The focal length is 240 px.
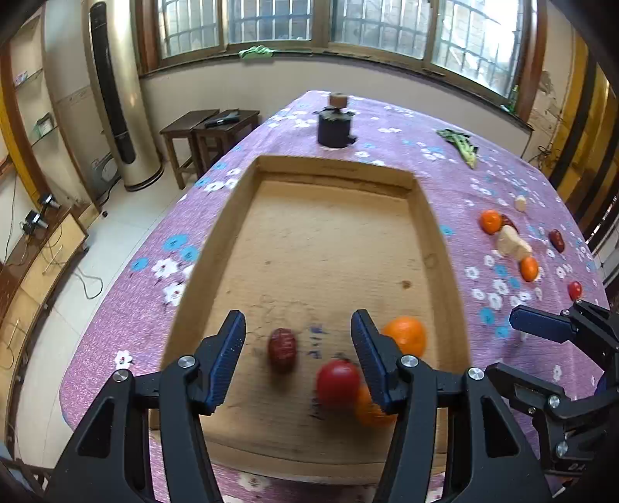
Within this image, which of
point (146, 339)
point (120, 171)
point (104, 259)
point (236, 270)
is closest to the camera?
point (146, 339)

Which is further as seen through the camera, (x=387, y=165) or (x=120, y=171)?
(x=120, y=171)

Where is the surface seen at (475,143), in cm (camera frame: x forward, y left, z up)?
(49.2, -51.4, 31.8)

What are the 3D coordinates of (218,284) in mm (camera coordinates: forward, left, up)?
(199, 69, -27)

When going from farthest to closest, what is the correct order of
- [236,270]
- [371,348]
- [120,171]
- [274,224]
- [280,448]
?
[120,171] → [274,224] → [236,270] → [280,448] → [371,348]

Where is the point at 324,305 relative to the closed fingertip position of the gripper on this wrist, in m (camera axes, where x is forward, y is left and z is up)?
(0.058, -0.022, -0.007)

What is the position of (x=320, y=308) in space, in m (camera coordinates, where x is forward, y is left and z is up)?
(0.187, -0.018, -0.044)

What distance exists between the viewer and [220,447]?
4.35 inches

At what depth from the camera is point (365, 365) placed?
0.088 m

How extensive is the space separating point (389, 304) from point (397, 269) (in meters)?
0.041

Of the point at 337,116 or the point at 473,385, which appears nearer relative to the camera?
the point at 473,385

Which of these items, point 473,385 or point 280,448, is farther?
point 280,448

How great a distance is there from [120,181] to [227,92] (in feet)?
4.202

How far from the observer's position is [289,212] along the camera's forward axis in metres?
0.261

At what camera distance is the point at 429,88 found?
3.006ft

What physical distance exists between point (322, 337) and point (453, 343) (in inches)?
4.18

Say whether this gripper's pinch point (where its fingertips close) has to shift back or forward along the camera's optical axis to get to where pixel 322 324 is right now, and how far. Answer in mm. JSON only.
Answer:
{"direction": "forward", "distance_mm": 48}

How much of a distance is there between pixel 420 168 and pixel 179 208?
370mm

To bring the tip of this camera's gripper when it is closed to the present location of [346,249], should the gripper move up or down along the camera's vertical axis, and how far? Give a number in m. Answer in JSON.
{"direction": "up", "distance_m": 0.039}

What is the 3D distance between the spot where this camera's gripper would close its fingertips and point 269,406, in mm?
73

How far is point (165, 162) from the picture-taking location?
1.774m

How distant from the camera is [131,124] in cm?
118.4

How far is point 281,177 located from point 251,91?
1.320 metres

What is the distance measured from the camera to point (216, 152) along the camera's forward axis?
1.493m

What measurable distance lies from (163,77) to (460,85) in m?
1.984

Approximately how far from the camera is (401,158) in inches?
14.31

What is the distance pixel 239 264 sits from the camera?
0.215 metres
